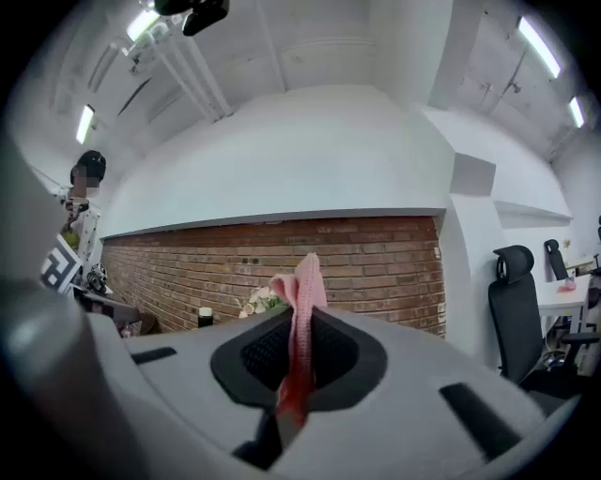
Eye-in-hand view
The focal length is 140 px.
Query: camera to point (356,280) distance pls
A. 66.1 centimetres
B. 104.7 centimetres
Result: A
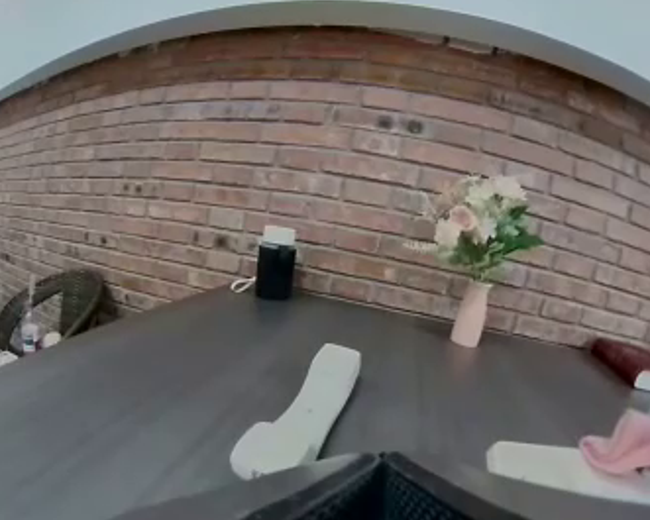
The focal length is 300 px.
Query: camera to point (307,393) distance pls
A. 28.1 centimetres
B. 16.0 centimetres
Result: A
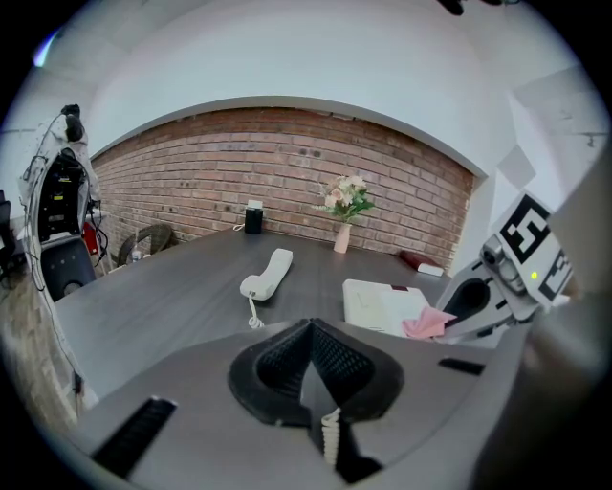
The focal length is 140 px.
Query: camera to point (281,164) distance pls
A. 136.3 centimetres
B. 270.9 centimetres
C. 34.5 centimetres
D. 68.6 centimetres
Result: D
